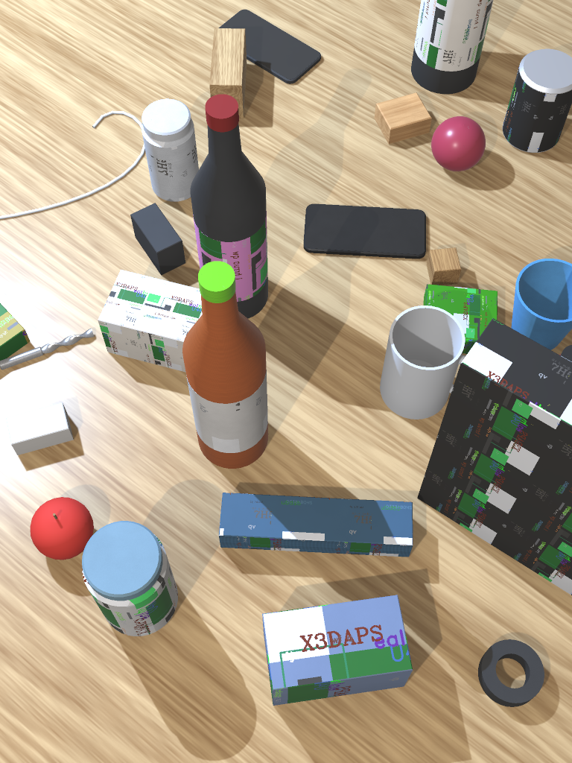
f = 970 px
How long would a straight line from the phone located at (274, 48) to the box located at (149, 319) be, in centimeters? Format: JSON
Answer:
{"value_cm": 49.6}
How long would a straight line from the spot at pixel (33, 413) to the spot at pixel (314, 711) be, in centimeters? Format: JSON
Answer:
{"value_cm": 42.0}
How long would a straight line from the spot at pixel (286, 124) to the spot at pixel (103, 555) be, in centimeters? Format: JSON
Answer:
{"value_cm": 65.9}
How long would a straight line from the spot at pixel (254, 58) to the spot at pixel (458, 326) be, in centimeters? Format: JSON
Answer:
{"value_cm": 54.5}
Estimate the distance between the camera and the phone located at (274, 48). (Unit: centimeters) Format: JSON
Answer:
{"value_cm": 132.0}
